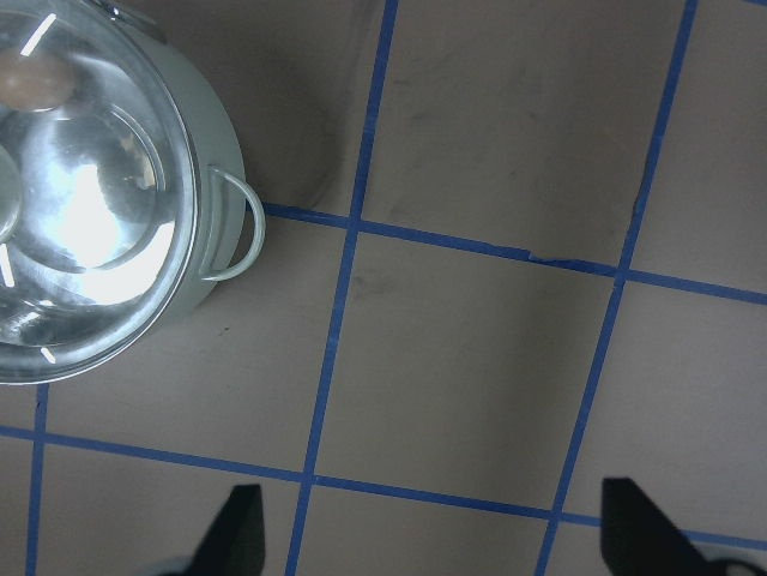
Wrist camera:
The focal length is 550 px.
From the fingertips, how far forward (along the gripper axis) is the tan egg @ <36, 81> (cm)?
23.5 centimetres
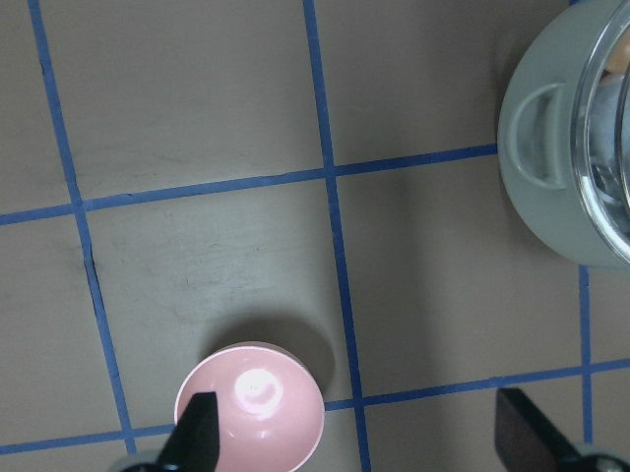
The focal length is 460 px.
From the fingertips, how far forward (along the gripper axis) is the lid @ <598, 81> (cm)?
15.2 centimetres
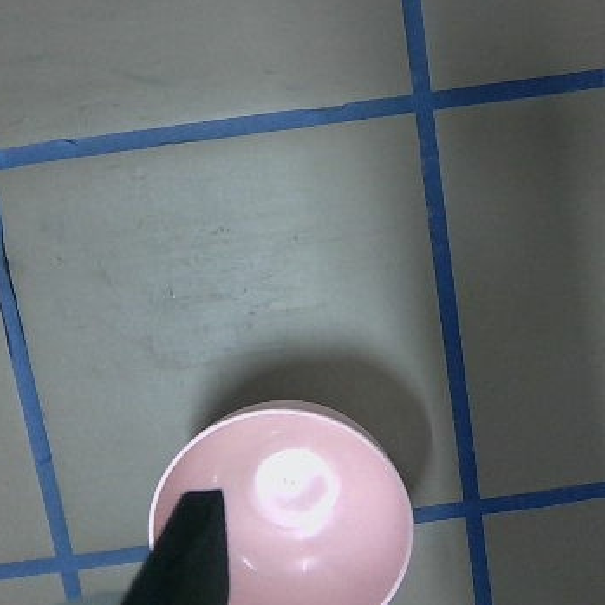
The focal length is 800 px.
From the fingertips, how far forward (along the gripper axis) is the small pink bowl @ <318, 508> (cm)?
28.6 centimetres
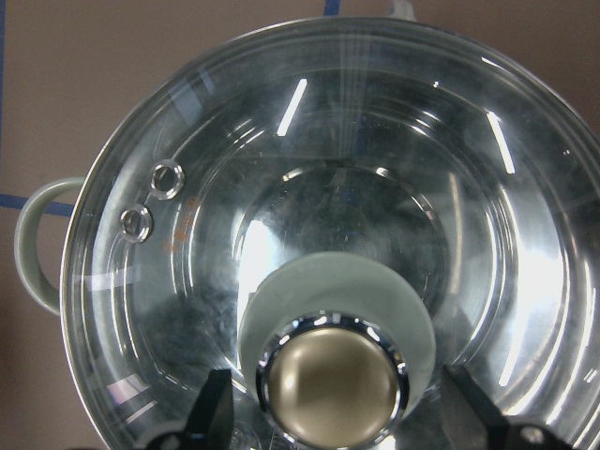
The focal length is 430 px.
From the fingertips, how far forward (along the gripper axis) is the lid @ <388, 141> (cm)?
8.8 centimetres
